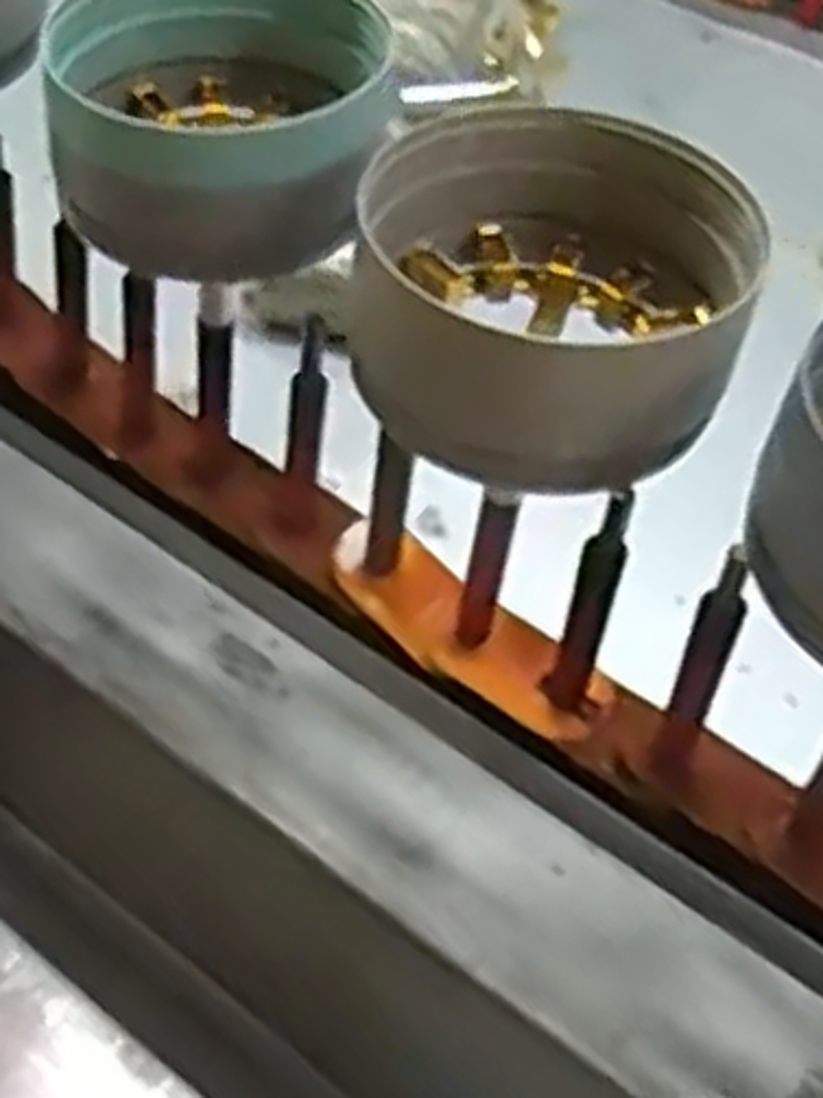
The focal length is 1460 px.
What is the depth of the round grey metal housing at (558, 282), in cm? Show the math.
Edge pixels: (348, 287), (765, 287)
Actual size ≈ 14.7 cm
Size in pixels = 765 − 348 = 417 px
Depth = focal length × actual size / size in pixels = 1460 × 14.7 / 417 = 51.5 cm
